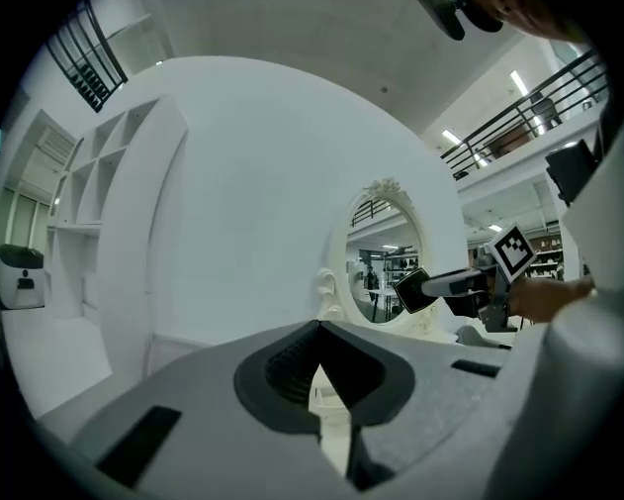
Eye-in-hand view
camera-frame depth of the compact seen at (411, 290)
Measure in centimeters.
22.9
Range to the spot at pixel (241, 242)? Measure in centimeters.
54.7
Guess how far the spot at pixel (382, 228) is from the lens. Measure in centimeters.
64.4
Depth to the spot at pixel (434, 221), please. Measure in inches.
29.3
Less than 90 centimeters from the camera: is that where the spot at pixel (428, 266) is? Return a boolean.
True
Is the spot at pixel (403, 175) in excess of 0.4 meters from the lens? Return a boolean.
True
